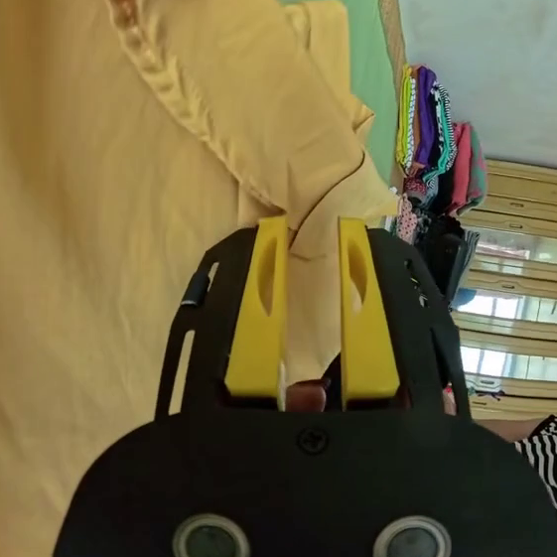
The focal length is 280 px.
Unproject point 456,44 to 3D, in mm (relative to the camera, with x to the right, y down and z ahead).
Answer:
(487, -637, 487)

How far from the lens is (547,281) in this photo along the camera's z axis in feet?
3.124

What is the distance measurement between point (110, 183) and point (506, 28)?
90.0 centimetres

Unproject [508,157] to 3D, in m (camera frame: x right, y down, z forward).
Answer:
(1.142, -0.560, 0.989)

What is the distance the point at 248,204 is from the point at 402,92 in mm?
764

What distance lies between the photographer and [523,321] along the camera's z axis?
1.022 meters

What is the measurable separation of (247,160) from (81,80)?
7.9 centimetres

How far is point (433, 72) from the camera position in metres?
0.588

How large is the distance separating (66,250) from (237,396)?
6.8 cm

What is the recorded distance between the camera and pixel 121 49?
6.6cm

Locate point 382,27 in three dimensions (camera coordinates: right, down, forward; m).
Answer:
(0.181, -0.451, 0.347)

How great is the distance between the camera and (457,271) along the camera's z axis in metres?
0.820

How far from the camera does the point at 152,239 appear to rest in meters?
0.102

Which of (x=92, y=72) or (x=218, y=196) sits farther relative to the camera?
(x=218, y=196)

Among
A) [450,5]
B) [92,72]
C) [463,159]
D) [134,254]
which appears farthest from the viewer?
[463,159]

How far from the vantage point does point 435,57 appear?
0.569 meters

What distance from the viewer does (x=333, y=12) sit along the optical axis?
0.119 m

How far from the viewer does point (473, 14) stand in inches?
14.32

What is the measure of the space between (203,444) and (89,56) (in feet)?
0.366

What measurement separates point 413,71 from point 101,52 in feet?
2.877

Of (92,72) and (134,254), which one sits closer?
(92,72)

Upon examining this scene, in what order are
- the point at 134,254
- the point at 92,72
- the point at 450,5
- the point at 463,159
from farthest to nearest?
the point at 463,159 → the point at 450,5 → the point at 134,254 → the point at 92,72
